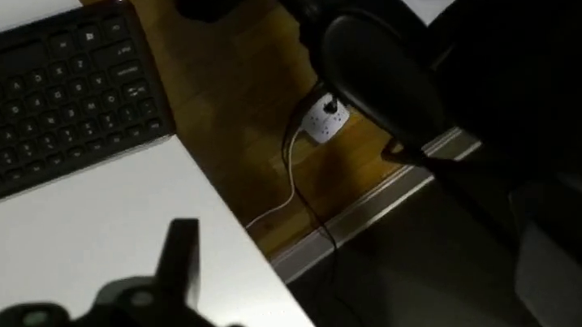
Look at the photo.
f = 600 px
Prompt: How far is the point at (52, 142) from me, looking through this camera? Answer in metres. Leave out the unit.
Response: 0.523

Prompt: Of the point at (401, 221) and the point at (190, 75), which lies nearer to the camera?
Response: point at (190, 75)

Prompt: The point at (420, 73): more than 0.4 m from the lens or not? Answer yes or no.
Response: Yes

Prompt: What depth would a depth sensor at the camera report for the point at (397, 1)? Answer in metres. Leave out the unit.
Response: 0.946

Prompt: From this vantage point, how far off is the point at (139, 66)? Answer in metres. Leave out the unit.
Response: 0.531

Prompt: What depth would a depth sensor at the camera report for the point at (357, 147)? Answer in metres. Leave out the unit.
Response: 1.636

Prompt: What's the as-the-crow-flies distance from the point at (357, 147) to the point at (420, 73)? Answer in metres. Leave out the unit.
Response: 0.859

